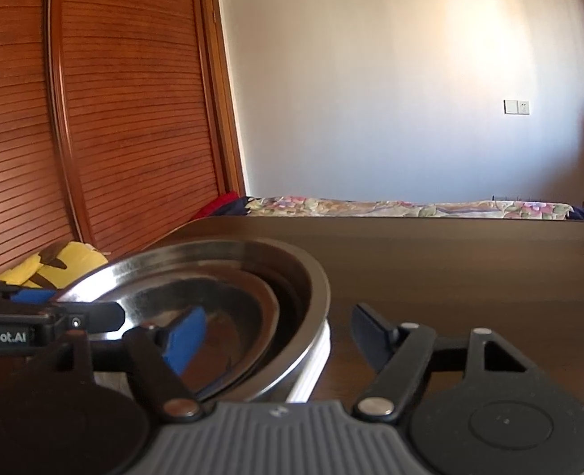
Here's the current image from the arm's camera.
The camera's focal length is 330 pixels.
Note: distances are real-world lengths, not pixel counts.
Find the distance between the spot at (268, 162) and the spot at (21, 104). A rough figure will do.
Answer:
1.88 metres.
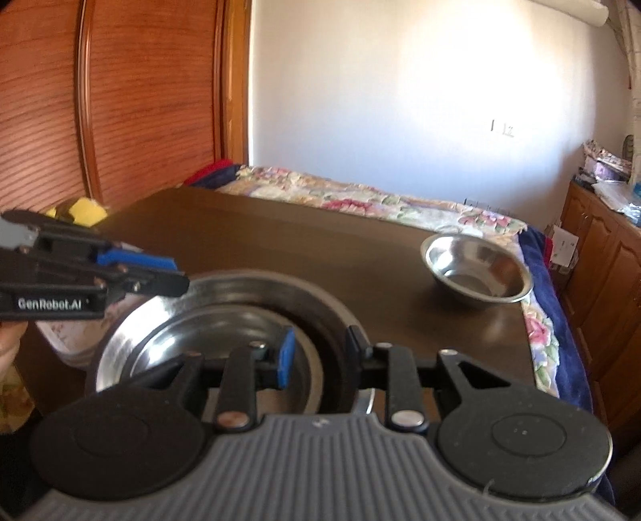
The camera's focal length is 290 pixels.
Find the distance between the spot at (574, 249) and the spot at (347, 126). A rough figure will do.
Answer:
1.76 metres.
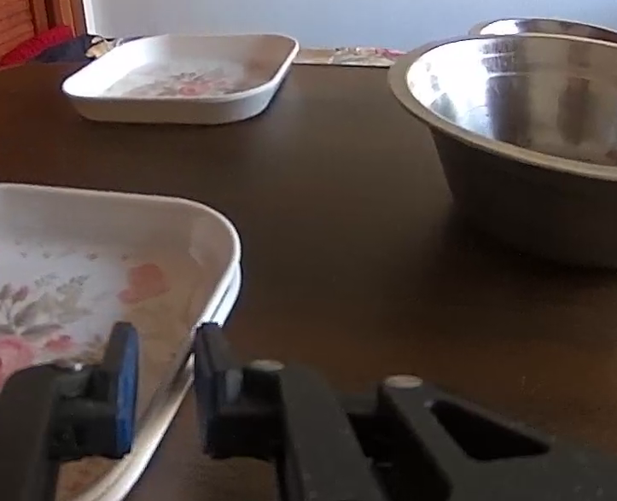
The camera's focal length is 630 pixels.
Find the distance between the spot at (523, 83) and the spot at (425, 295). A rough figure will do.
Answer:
0.15 metres.
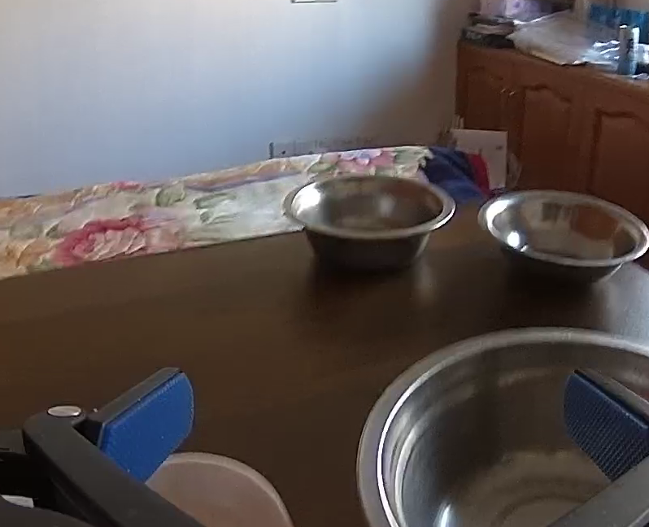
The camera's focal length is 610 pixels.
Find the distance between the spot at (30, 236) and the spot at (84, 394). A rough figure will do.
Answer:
0.98 metres.
